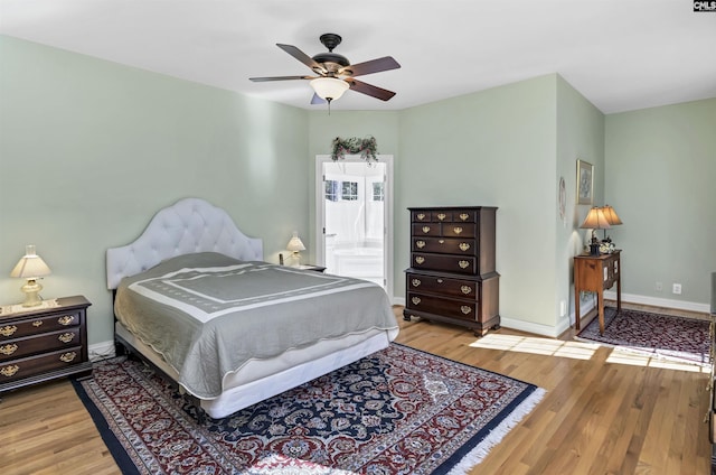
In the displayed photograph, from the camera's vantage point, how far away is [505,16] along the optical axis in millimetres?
2768

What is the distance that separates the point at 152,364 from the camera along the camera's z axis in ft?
9.30

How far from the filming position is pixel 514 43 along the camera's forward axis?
322cm

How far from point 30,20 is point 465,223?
4.08 meters

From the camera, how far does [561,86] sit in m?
4.07

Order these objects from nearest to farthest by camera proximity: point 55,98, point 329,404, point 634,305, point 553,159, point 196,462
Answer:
point 196,462
point 329,404
point 55,98
point 553,159
point 634,305

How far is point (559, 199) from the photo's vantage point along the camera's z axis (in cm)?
415

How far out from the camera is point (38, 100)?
3252mm

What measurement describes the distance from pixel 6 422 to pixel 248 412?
4.96 feet

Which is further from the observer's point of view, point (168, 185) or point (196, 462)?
point (168, 185)

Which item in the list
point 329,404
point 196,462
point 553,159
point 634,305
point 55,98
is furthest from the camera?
point 634,305

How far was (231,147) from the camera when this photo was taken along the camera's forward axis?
457 centimetres

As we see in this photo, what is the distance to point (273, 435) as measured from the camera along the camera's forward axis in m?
2.31

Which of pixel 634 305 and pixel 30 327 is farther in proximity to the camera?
pixel 634 305

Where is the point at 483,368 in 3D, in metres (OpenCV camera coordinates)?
(1.06, 1.10, 3.28)

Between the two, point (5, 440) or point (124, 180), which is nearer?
point (5, 440)

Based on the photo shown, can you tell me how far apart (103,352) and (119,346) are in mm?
142

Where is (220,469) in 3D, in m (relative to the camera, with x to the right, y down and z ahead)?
(-0.70, 1.19, 1.99)

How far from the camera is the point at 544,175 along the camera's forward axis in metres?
4.09

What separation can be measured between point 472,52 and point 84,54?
11.3 feet

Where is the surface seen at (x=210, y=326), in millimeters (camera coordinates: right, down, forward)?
(-856, 518, 2262)

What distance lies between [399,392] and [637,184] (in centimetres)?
487

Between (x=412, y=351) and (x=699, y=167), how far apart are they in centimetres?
456
